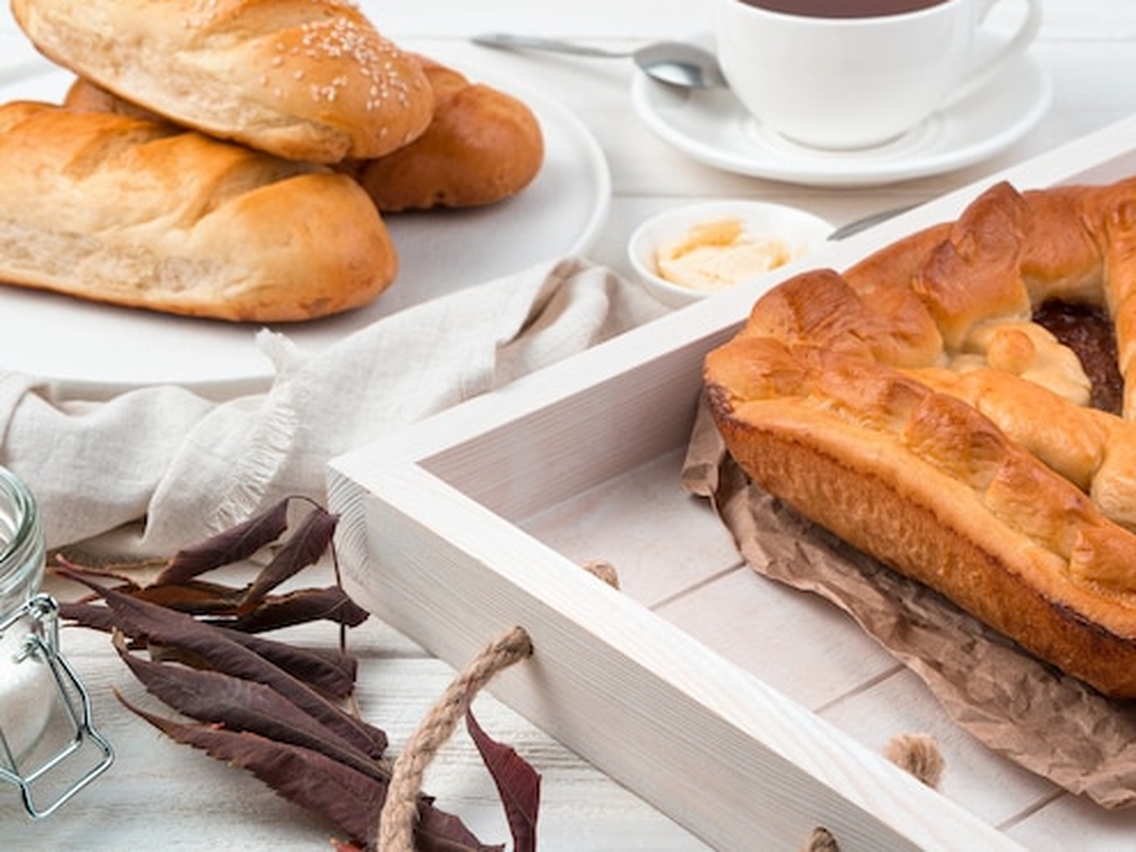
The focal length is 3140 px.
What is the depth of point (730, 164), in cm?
109.2
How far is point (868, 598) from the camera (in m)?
0.845
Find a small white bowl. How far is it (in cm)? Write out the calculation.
Pixel: (714, 233)
Edge pixels: (629, 260), (829, 223)
Apparent span = √((829 − 629)² + (260 − 223)²) = 203 px
Actual span ≈ 6.8 cm
Depth = focal length × actual span / apparent span = 3140 × 6.8 / 203 = 105.2 cm
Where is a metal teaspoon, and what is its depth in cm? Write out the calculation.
Pixel: (643, 58)
Edge pixels: (471, 37), (721, 72)
Apparent span = √((721 − 471)² + (72 − 37)²) = 252 px
Actual span ≈ 9.3 cm
Depth = focal length × actual span / apparent span = 3140 × 9.3 / 252 = 115.9 cm
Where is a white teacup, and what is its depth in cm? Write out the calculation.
Pixel: (861, 44)
Edge pixels: (714, 31), (1040, 24)
Apparent span = √((1040 − 714)² + (31 − 24)²) = 326 px
Actual span ≈ 11.4 cm
Depth = focal length × actual span / apparent span = 3140 × 11.4 / 326 = 109.8 cm
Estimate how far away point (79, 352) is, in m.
0.986
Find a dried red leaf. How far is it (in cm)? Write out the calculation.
Pixel: (230, 660)
Edge pixels: (81, 579), (386, 742)
Apparent span = √((386 − 81)² + (742 − 579)²) = 346 px
Actual span ≈ 9.4 cm
Depth = focal length × actual span / apparent span = 3140 × 9.4 / 346 = 85.3 cm
